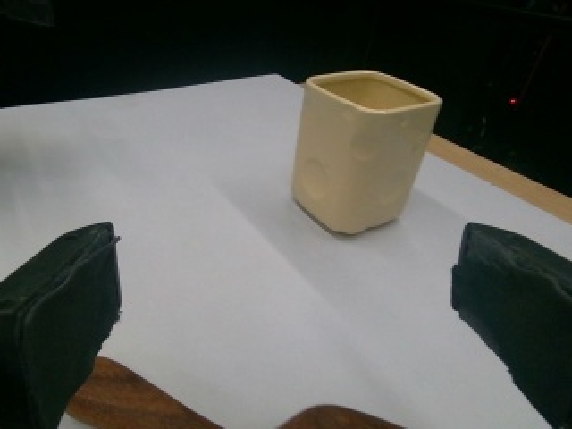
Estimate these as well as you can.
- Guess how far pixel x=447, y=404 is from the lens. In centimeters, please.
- 21.6 cm
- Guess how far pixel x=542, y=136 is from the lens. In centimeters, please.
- 164.3 cm
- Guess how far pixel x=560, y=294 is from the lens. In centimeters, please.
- 6.9 cm
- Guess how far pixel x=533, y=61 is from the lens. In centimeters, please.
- 174.4 cm
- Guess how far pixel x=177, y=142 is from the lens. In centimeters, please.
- 42.8 cm
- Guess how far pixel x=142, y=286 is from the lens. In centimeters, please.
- 25.5 cm
